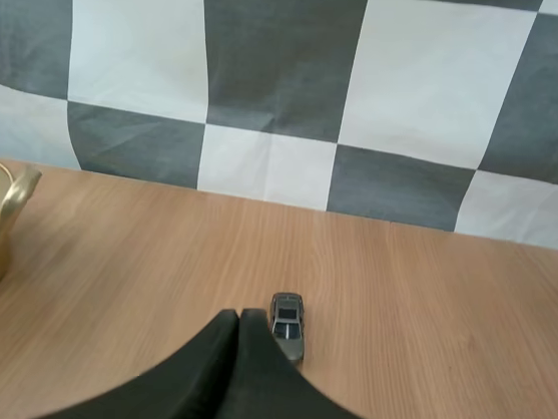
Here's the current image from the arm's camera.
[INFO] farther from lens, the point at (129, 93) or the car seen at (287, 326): point at (129, 93)
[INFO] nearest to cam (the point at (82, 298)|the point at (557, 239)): point at (82, 298)
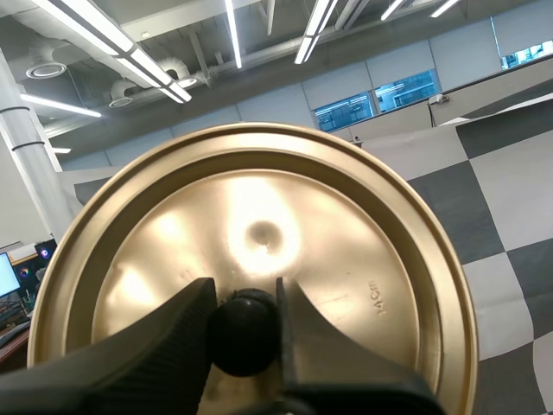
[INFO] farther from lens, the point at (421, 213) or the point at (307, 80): point at (307, 80)
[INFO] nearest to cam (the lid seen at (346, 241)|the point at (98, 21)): lid seen at (346, 241)
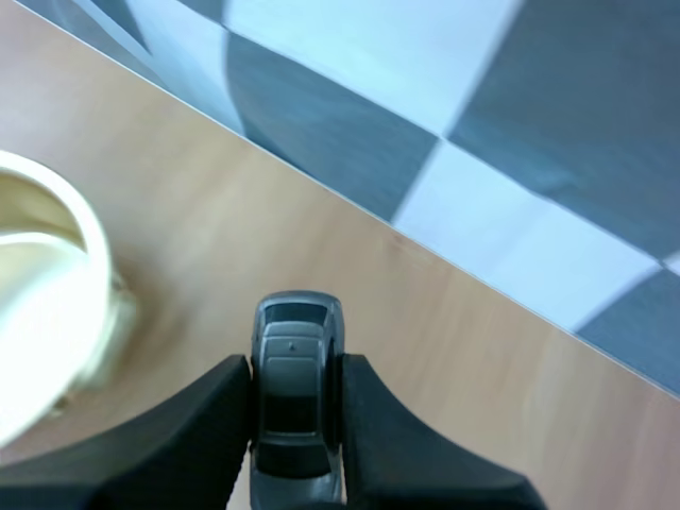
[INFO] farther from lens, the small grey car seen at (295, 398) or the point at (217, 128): point at (217, 128)
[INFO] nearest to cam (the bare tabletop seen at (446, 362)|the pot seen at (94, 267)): pot
